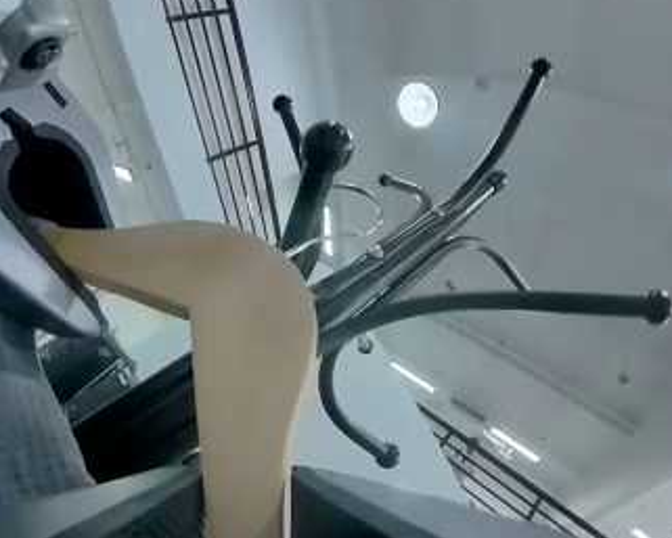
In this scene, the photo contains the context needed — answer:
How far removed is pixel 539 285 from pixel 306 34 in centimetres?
491.1

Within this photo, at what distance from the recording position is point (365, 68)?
4.262 metres

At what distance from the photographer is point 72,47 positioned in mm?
2483

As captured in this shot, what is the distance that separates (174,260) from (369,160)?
5241 mm

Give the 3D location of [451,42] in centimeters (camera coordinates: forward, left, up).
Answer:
(361.4, -151.7, 279.9)

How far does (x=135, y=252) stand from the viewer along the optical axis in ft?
0.355

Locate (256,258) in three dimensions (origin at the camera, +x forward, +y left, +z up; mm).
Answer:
(111, 28, 4)

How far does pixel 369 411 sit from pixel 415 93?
360.3 cm

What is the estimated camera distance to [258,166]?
4106mm

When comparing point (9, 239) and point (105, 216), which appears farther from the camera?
point (105, 216)

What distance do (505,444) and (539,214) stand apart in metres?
4.187

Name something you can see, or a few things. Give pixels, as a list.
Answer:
- hanger (245,455)

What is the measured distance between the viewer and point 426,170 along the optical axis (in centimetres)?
474.0

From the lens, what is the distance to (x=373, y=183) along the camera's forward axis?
520.9 cm

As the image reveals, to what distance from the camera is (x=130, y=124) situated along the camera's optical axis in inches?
125.30

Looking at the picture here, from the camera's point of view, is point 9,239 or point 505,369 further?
point 505,369

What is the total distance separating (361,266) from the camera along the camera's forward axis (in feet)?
0.807
